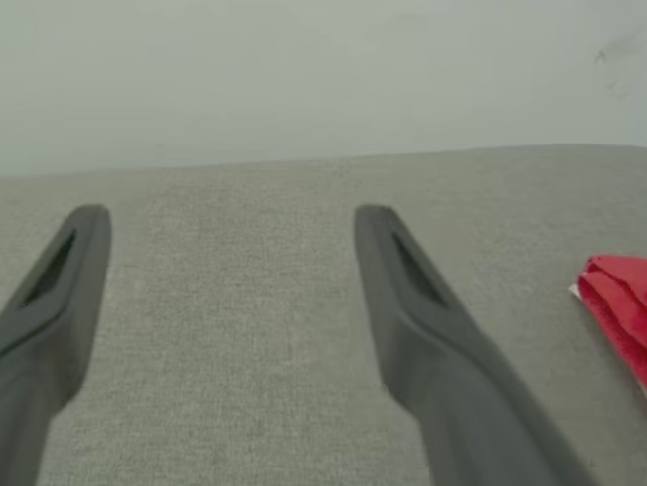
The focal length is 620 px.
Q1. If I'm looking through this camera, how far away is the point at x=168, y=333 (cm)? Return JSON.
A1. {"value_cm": 29.5}

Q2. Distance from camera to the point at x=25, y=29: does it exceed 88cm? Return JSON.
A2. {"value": false}

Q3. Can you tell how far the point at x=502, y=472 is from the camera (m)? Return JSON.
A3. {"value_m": 0.069}

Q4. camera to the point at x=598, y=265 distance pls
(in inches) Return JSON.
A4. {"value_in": 12.1}

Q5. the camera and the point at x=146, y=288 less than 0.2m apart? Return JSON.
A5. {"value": false}

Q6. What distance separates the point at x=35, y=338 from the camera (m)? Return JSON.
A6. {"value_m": 0.075}

